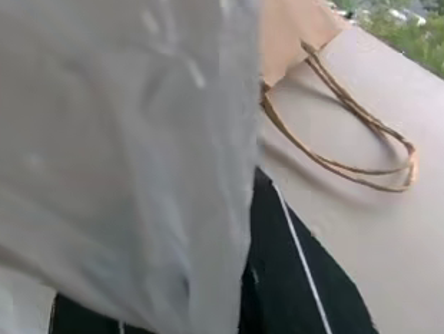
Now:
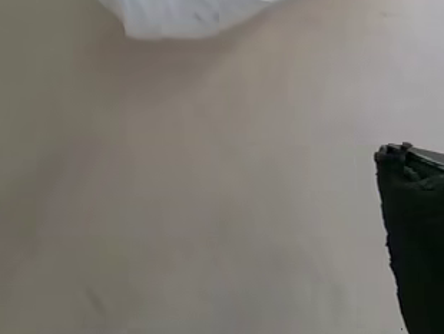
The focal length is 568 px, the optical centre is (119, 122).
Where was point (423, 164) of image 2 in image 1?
on the gripper
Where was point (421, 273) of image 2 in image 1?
on the gripper
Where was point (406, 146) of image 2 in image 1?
on the gripper
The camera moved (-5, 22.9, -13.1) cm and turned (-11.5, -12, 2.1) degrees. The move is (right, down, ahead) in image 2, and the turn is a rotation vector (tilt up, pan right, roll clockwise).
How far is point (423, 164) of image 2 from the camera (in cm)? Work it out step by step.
Match in image 1: it moves with the camera, so can't triangulate
Depth ≈ 8.6 cm
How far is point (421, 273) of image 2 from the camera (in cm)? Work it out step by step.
Match in image 1: it moves with the camera, so can't triangulate
Depth ≈ 8.3 cm
